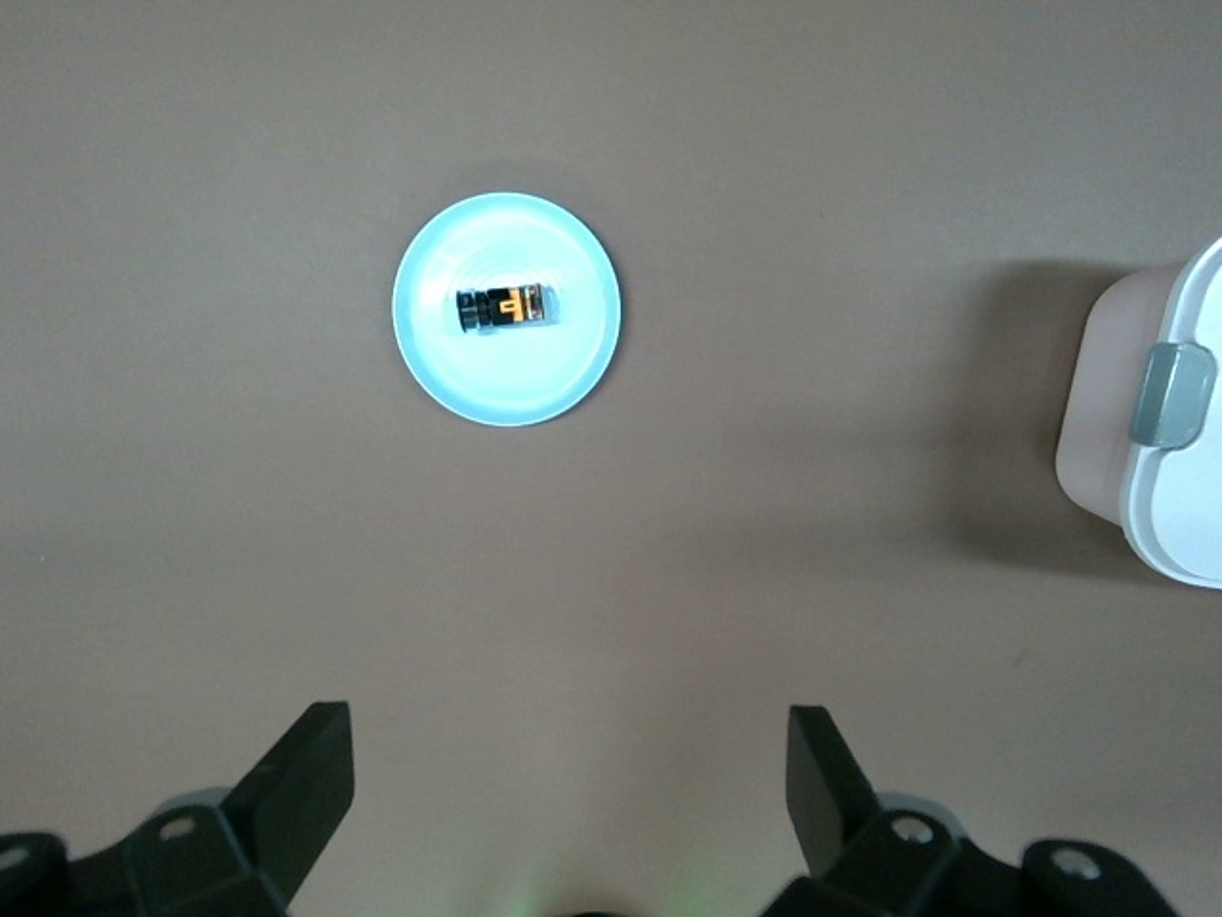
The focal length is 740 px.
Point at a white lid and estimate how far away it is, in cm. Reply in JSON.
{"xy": [1173, 486], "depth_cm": 46.8}
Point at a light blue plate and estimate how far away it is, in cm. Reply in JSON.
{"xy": [510, 373], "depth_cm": 61.9}
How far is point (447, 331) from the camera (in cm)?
61.2
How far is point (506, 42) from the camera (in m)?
0.579
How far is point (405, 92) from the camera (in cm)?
58.8
